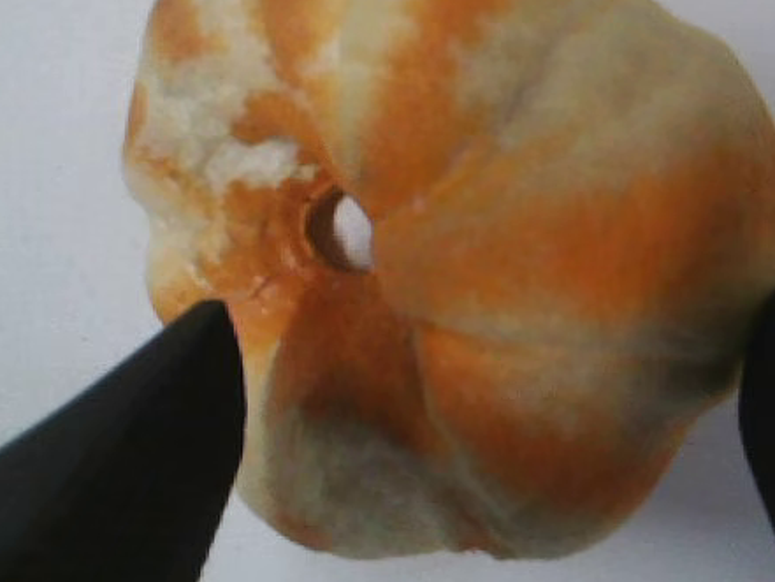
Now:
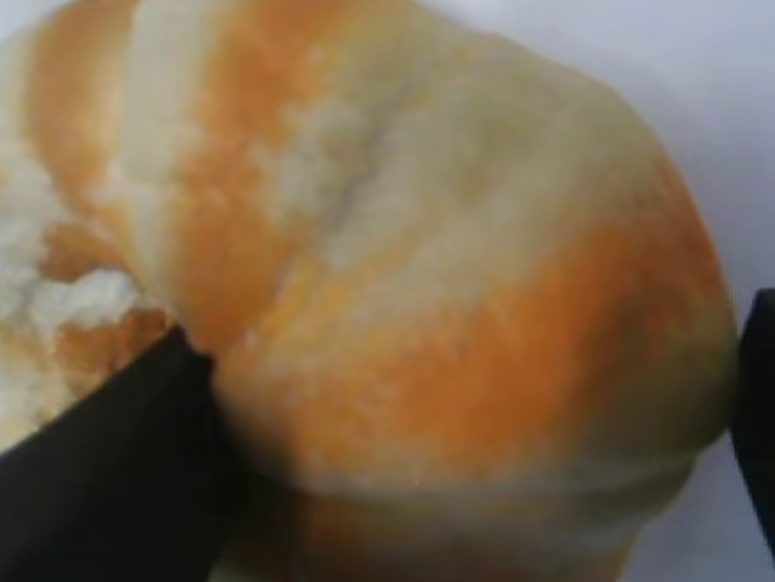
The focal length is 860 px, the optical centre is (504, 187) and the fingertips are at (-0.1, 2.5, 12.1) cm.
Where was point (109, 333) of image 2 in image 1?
[268, 195]
